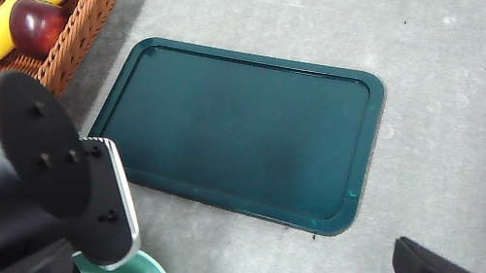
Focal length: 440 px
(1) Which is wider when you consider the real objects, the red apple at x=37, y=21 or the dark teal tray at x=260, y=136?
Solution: The dark teal tray.
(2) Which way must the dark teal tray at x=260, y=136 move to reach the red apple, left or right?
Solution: Left.
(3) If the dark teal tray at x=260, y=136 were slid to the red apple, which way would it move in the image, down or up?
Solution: Up.
